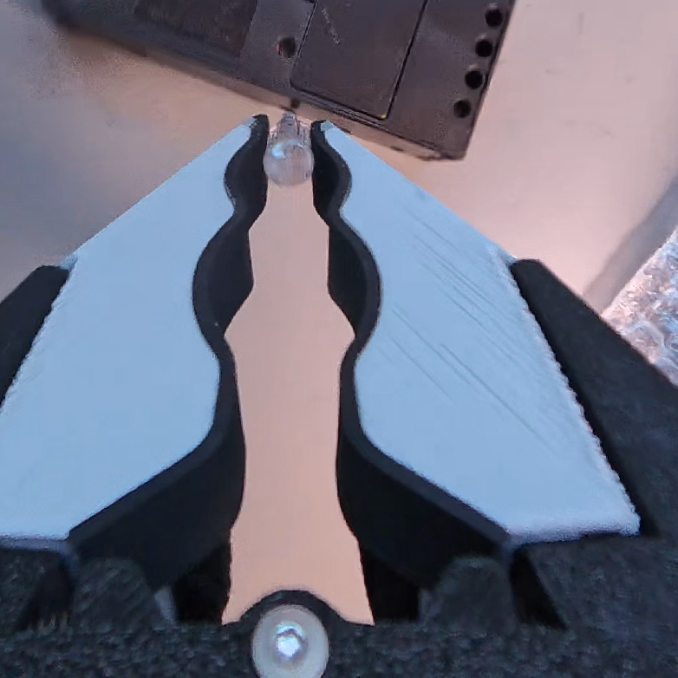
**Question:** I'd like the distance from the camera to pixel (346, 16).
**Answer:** 6.0 in

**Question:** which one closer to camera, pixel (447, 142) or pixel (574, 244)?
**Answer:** pixel (447, 142)

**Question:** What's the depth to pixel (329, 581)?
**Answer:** 8.4 in

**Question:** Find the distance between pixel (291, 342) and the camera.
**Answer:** 7.6 in

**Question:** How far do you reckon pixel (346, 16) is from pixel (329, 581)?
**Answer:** 6.0 in

